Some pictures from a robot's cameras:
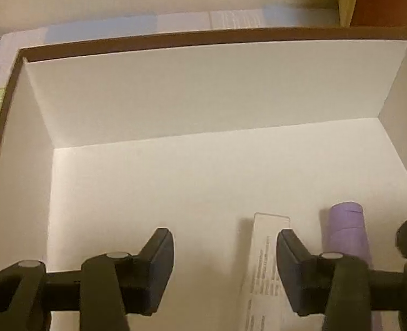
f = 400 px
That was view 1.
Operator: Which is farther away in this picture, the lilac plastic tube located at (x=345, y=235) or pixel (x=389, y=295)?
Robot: The lilac plastic tube located at (x=345, y=235)
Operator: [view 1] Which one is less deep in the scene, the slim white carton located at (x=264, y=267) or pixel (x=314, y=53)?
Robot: The slim white carton located at (x=264, y=267)
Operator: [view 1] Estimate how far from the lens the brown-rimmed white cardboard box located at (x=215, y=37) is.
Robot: 30.3 cm
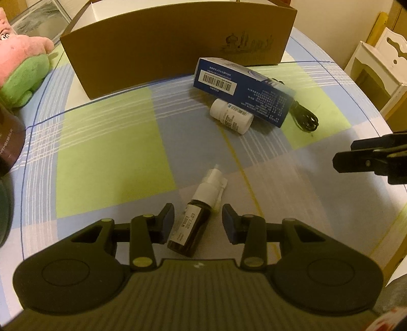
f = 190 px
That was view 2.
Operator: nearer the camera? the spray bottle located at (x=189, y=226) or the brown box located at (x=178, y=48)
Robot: The spray bottle
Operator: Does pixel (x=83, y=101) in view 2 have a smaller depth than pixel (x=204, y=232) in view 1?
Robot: Yep
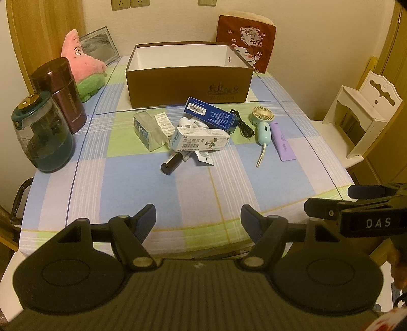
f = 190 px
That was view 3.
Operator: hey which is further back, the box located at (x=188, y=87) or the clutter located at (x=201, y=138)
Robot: The box
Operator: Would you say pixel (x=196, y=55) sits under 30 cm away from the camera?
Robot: Nope
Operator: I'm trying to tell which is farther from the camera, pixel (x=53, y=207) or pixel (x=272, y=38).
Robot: Pixel (x=272, y=38)
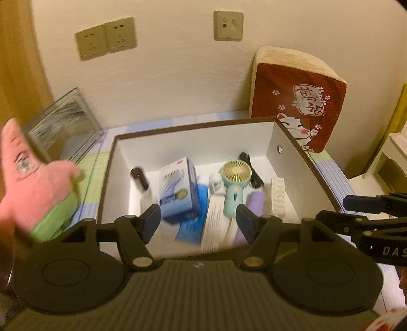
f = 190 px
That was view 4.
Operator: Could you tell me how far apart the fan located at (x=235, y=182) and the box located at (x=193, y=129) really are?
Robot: 13.5 cm
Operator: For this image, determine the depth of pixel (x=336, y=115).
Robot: 37.2 cm
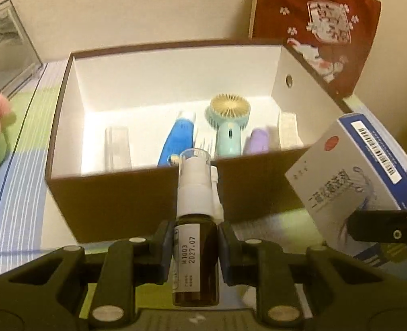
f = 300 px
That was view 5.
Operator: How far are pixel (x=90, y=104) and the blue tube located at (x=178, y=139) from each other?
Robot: 17.0 cm
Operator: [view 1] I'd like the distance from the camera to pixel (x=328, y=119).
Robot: 39.8 cm
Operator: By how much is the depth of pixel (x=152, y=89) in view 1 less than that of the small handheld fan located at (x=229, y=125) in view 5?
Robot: 10.1 cm
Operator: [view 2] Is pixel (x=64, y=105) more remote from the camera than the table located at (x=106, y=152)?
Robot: Yep
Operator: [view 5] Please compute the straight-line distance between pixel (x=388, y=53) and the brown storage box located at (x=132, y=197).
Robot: 99.8 cm
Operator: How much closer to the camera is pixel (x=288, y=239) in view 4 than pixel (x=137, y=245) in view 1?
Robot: 24.0 cm
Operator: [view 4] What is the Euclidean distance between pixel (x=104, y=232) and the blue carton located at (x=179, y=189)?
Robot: 25.4 cm
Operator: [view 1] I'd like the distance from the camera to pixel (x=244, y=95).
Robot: 35.4 cm
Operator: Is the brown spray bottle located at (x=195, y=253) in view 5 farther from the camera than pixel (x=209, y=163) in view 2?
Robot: Nope
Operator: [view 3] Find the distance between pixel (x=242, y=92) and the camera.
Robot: 52.8 cm
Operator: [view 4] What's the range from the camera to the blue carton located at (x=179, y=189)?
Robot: 33.7 cm
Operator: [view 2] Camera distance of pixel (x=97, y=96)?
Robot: 25.4 cm
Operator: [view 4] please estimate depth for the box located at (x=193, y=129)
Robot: 37.4 cm
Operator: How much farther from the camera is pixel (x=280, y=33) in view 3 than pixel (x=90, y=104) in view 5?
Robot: 33.1 cm
